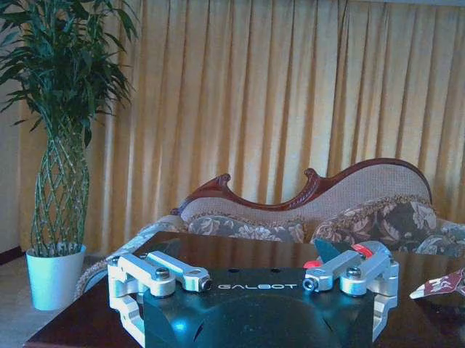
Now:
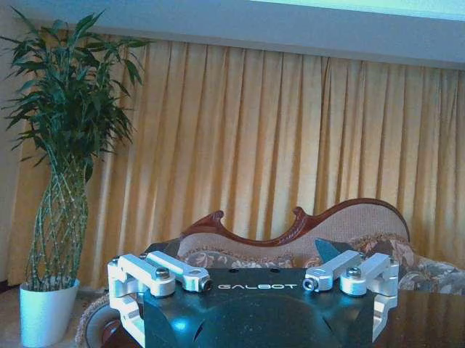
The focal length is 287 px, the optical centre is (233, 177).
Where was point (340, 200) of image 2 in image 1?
[356, 161]
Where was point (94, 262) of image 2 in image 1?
[102, 227]
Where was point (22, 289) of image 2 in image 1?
[28, 255]
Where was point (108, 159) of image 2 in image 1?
[108, 122]
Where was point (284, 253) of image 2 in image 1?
[295, 217]
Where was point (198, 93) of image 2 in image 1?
[201, 48]
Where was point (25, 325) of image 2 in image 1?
[35, 289]
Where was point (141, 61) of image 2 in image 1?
[137, 13]
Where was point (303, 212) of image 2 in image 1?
[315, 174]
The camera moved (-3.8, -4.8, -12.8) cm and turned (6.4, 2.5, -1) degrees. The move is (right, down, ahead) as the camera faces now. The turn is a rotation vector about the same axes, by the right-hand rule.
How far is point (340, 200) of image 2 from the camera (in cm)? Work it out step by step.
Match in image 1: (356, 161)
Lens distortion: small
Corrected for the turn = (356, 161) rotated by (-6.4, -2.5, 1) degrees = (341, 195)
Parallax in y = 195 - 200 = -5 px, too small to triangulate
Depth: about 258.3 cm
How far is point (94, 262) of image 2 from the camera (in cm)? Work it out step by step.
Match in image 1: (102, 227)
Lens distortion: small
Corrected for the turn = (102, 227) rotated by (-6.4, -2.5, 1) degrees = (82, 260)
Parallax in x = 82 - 94 = -12 px
Pixels from centre = 82 - 233 = -151 px
Depth = (focal length * move right - pixels from centre * move ahead) / parallax = (287 * (-3.8) - (-151) * (-12.8)) / (-12) = (-1090.6 - 1932.8) / (-12) = -3023.4 / (-12) = 252.0 cm
